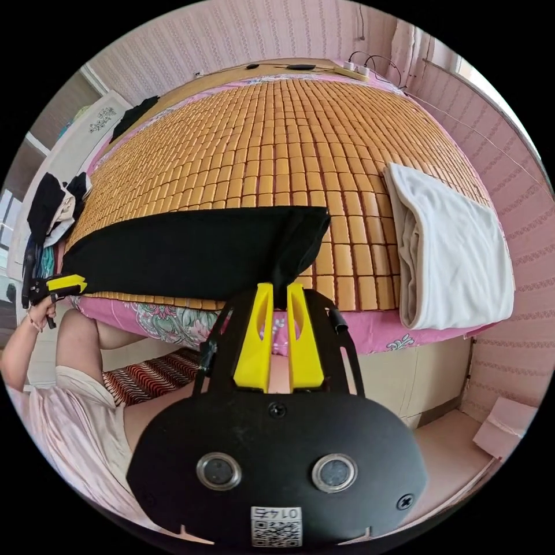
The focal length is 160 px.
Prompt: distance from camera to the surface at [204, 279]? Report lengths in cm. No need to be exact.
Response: 19 centimeters

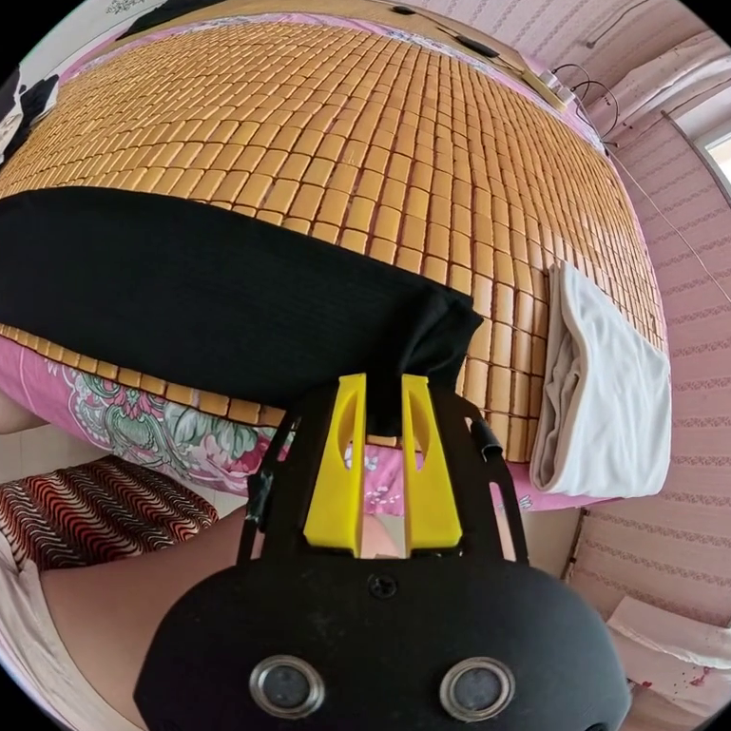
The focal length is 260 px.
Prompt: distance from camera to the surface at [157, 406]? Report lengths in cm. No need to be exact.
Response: 16 centimeters

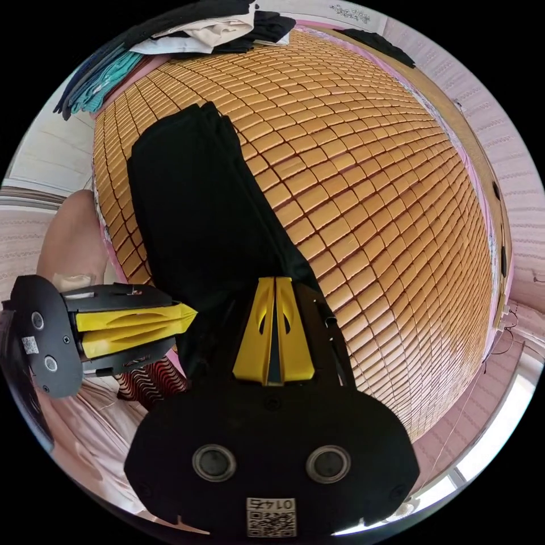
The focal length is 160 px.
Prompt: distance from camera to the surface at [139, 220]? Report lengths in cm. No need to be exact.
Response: 16 centimeters

